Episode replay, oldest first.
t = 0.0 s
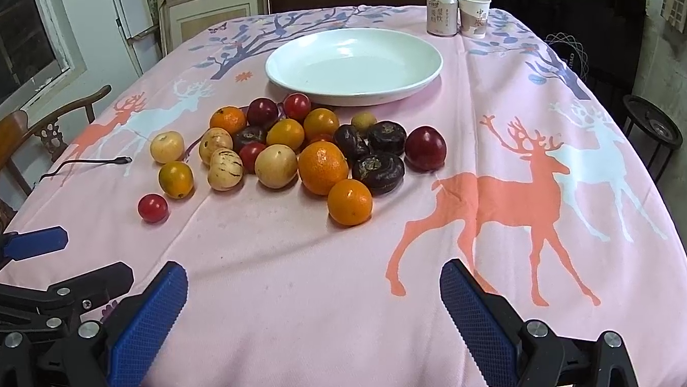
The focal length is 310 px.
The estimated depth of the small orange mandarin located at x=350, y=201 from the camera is 9.5 in.
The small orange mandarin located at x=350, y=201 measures 1.4 in across.
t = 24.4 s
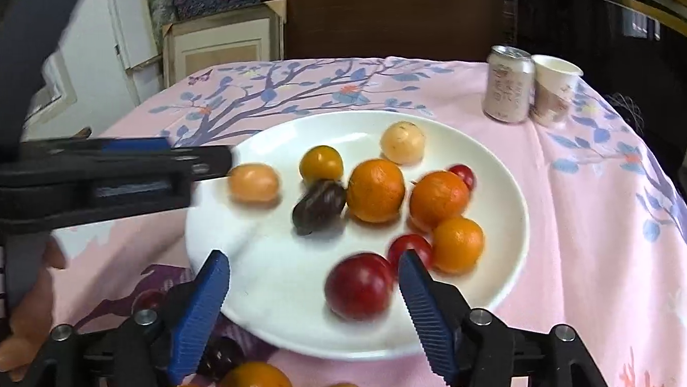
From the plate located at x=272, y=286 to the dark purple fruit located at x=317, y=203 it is 2.6 in.
